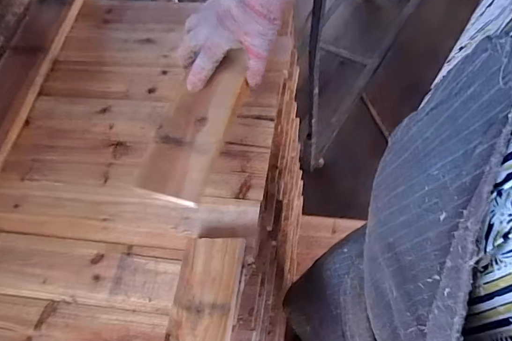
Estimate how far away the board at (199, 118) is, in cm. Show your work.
Edge pixels: (235, 49), (170, 201)
Real size ≈ 20.8 cm
Size in pixels = √((235 − 170)² + (201 − 49)²) = 165 px
Focal length ≈ 350 px
Distance from the camera = focal length × real size ÷ size in pixels = 350 × 20.8 ÷ 165 = 44.1 cm
